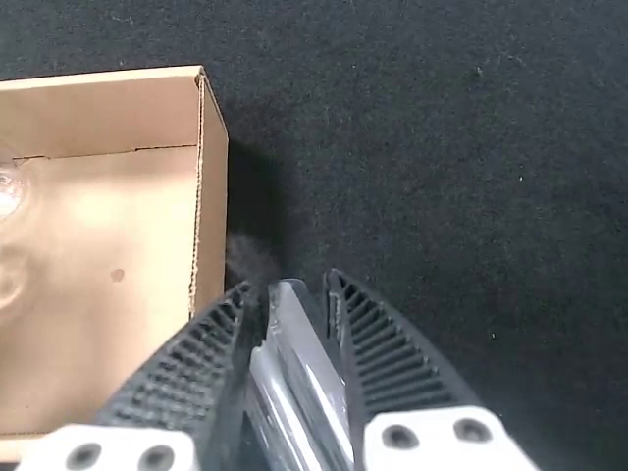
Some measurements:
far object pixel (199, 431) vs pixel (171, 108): pixel (171, 108)
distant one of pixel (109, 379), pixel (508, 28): pixel (508, 28)
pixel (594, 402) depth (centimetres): 17
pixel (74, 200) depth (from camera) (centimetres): 23
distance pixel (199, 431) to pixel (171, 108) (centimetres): 16
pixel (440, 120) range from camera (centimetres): 22
